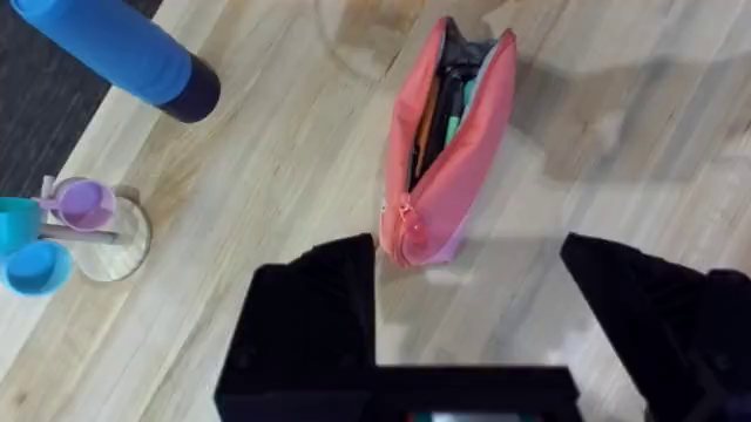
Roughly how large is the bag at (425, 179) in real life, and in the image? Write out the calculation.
Physical span ≈ 22.2 cm
Edges: (396, 261), (476, 43)
Apparent span = √((476 − 396)² + (261 − 43)²) = 232 px
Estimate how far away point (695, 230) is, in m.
0.389
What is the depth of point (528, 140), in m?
0.430
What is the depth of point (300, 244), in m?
0.462
